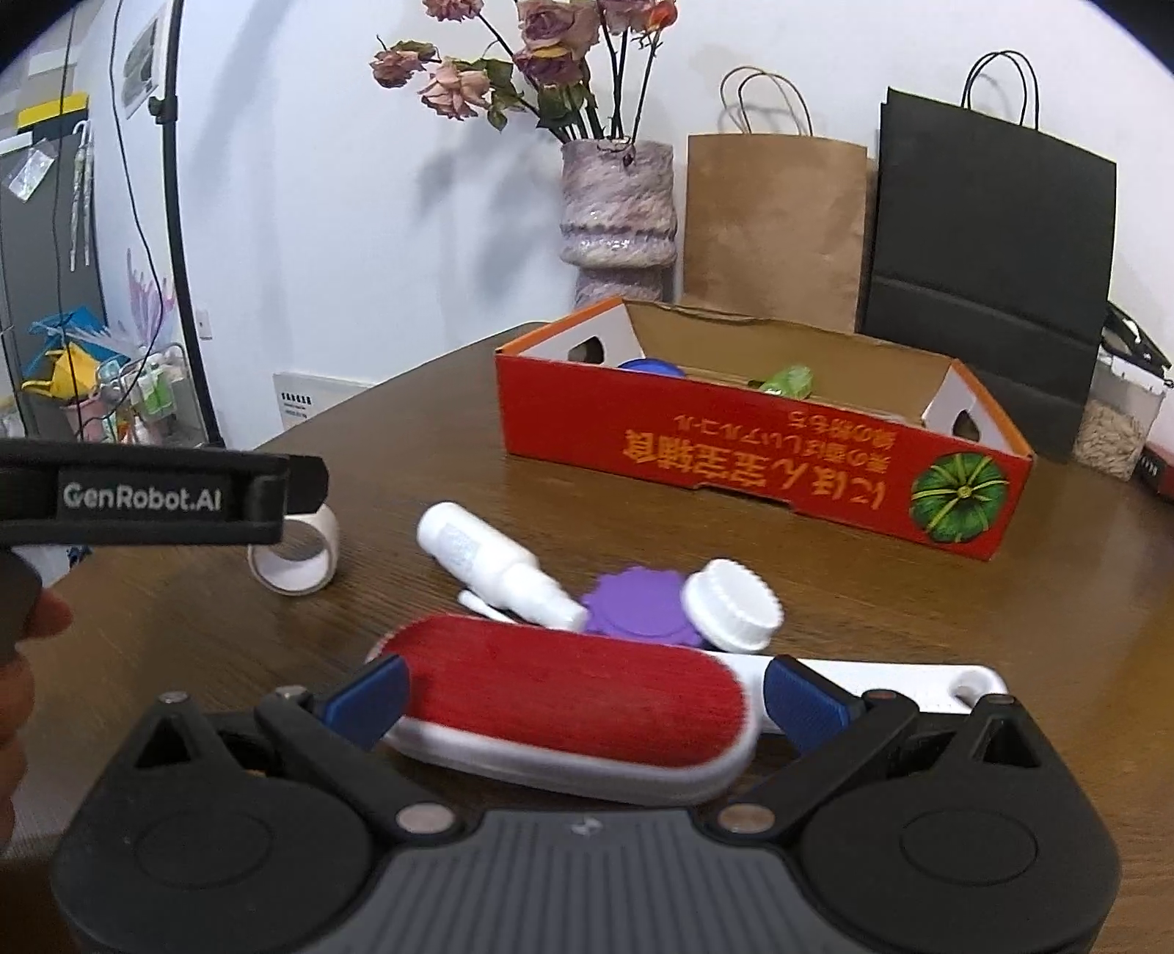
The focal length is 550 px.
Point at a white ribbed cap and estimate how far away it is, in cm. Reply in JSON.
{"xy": [731, 607], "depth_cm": 19.9}
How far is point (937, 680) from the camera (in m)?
0.169
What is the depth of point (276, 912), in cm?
3.6
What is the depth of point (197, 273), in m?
1.089
